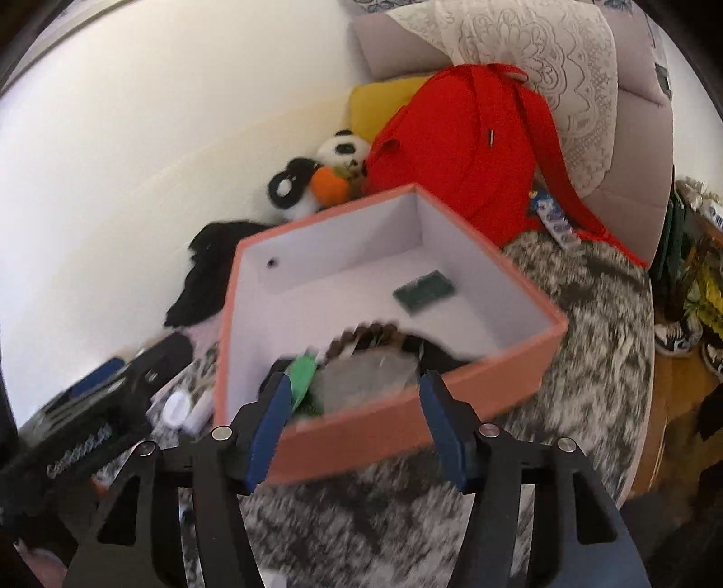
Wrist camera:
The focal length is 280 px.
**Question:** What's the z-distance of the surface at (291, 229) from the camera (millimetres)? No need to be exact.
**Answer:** 415 mm

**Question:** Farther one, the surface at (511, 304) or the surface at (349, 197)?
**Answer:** the surface at (349, 197)

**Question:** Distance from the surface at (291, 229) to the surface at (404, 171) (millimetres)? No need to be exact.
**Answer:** 228 mm

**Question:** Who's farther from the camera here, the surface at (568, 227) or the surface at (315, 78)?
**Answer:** the surface at (315, 78)

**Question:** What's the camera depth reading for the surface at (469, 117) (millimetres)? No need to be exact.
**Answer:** 411 mm

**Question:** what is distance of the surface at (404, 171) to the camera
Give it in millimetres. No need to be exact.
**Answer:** 451 mm

